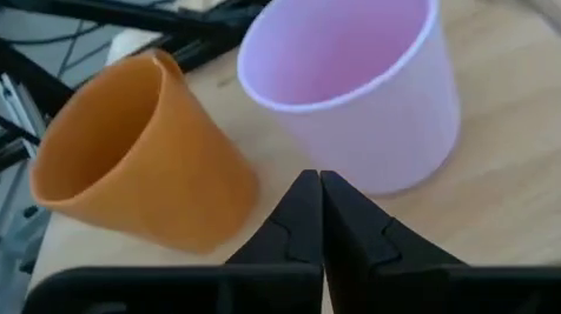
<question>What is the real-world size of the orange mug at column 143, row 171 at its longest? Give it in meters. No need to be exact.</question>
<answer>About 0.11 m</answer>
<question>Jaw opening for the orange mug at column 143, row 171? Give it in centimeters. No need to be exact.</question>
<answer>About 8 cm</answer>
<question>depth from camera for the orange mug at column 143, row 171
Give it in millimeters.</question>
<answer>About 163 mm</answer>
